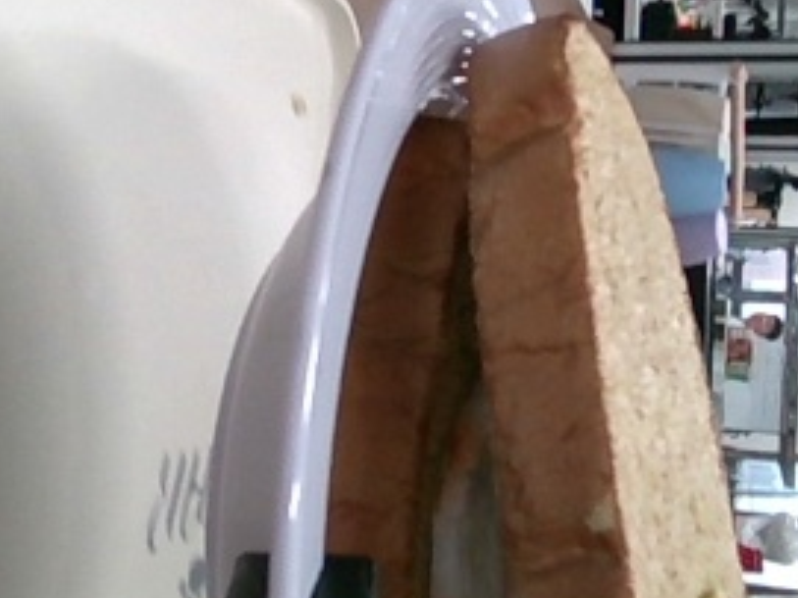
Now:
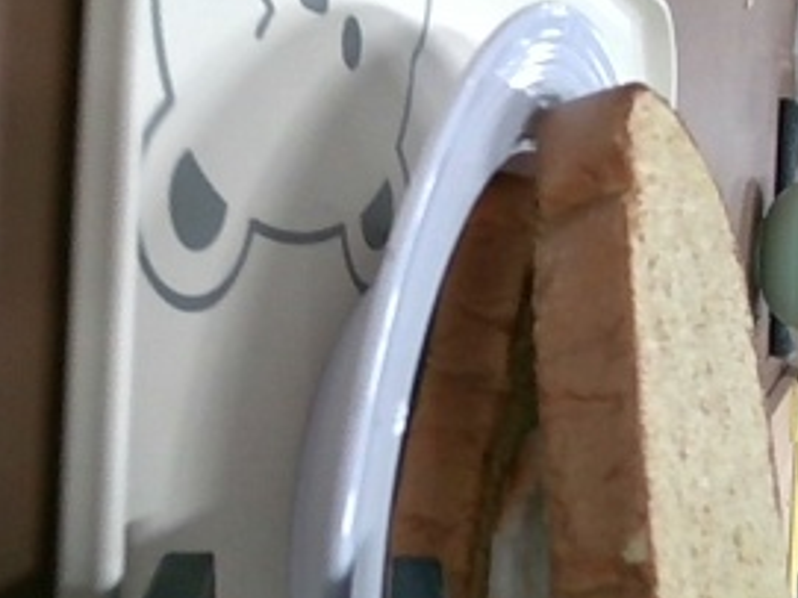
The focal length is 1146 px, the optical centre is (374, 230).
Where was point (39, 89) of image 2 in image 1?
out of view
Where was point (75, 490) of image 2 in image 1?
out of view
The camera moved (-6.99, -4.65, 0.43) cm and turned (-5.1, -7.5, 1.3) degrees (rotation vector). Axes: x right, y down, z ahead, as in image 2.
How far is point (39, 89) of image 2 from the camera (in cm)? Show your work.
Match in image 1: out of view, so can't triangulate
Depth ≈ 15.2 cm
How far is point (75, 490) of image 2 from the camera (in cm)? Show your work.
Match in image 1: out of view, so can't triangulate
Depth ≈ 15.3 cm
